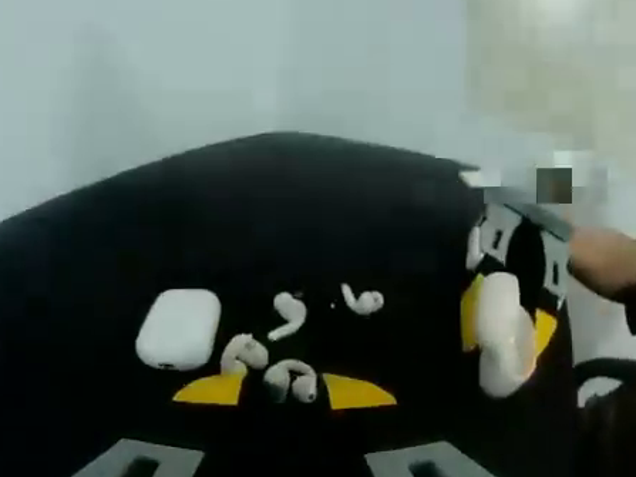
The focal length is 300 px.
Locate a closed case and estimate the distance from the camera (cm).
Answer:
(177, 328), 14.6 cm

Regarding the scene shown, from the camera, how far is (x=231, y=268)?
0.232 metres

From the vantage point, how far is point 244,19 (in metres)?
0.606

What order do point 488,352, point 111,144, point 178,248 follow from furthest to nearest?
point 111,144 > point 178,248 > point 488,352

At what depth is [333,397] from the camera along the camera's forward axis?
8.6 cm

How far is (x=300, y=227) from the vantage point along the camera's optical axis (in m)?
0.301

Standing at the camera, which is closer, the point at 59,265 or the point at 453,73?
the point at 59,265

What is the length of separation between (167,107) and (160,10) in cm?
21.7

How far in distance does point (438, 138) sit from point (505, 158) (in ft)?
0.574

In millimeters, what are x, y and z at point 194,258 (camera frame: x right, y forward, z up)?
(-104, 239, -17)

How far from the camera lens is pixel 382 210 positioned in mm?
352

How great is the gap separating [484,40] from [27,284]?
87.6cm

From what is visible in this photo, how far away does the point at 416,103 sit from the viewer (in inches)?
25.75

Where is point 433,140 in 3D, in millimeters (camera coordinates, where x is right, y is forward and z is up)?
(286, 674, 237)

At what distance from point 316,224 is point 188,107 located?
0.476 metres

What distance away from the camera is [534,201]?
7.60 inches

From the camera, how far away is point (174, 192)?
376mm

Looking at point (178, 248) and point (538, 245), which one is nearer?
point (538, 245)
